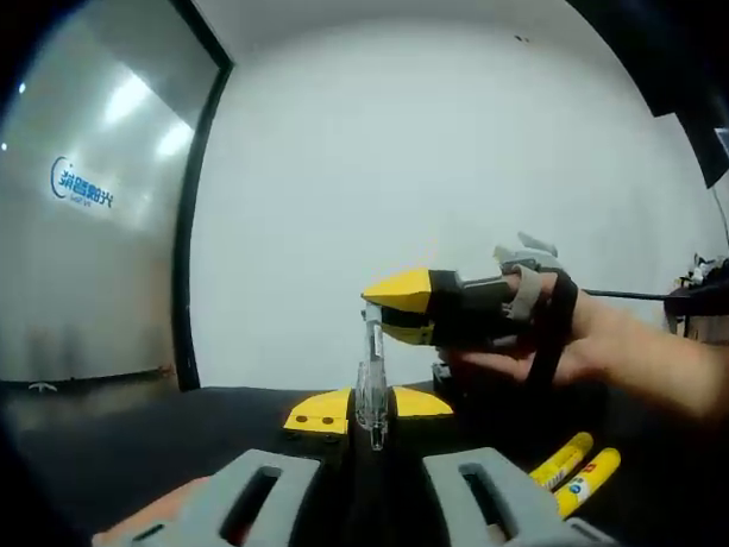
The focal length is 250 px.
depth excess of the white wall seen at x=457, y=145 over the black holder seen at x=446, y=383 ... 41.9 centimetres
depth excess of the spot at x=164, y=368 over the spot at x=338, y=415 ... 47.3 centimetres
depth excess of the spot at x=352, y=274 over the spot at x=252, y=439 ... 34.3 centimetres
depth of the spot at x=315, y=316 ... 64.3 centimetres
